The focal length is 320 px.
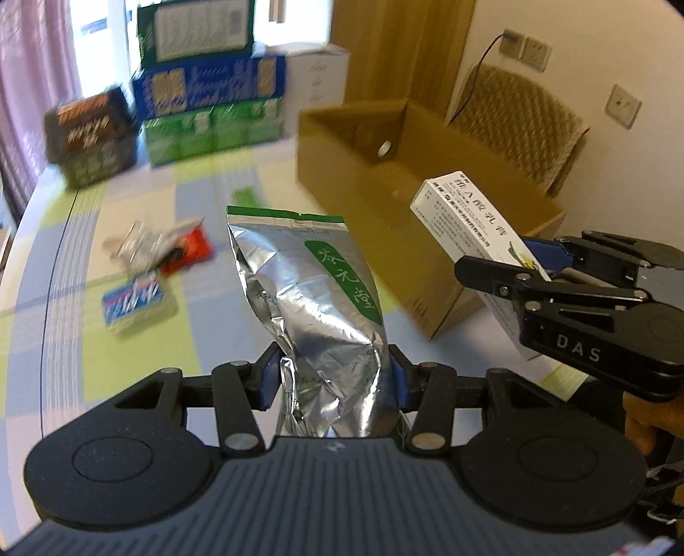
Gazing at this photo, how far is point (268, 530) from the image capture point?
37 mm

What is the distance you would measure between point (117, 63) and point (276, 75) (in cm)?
133.0

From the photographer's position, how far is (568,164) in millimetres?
650

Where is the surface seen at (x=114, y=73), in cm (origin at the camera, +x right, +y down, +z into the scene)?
(-112.4, -101.2, 108.7)

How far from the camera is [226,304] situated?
35.1 cm

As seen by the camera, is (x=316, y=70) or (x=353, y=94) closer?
(x=316, y=70)

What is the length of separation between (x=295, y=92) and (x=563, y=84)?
705 mm

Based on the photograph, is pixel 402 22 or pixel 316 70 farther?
pixel 402 22

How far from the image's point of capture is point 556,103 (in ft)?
1.934

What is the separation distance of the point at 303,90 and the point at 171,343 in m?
0.510

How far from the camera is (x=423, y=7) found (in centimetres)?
64.6

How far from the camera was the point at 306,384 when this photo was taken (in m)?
0.121

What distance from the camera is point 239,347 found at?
1.044 ft

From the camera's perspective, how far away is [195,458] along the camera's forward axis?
0.051 metres

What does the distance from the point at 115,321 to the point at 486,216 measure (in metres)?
0.358

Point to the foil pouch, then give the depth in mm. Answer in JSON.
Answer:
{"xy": [316, 295], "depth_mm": 134}

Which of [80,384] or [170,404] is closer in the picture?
[170,404]

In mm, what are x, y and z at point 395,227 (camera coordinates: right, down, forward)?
(61, -47, 323)
